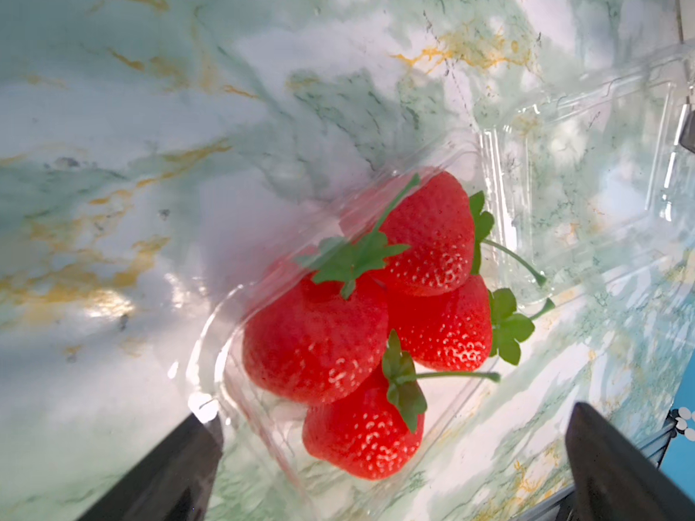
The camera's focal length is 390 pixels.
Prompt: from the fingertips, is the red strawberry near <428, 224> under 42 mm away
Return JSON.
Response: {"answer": false}

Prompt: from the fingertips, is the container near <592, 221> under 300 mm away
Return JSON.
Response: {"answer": true}

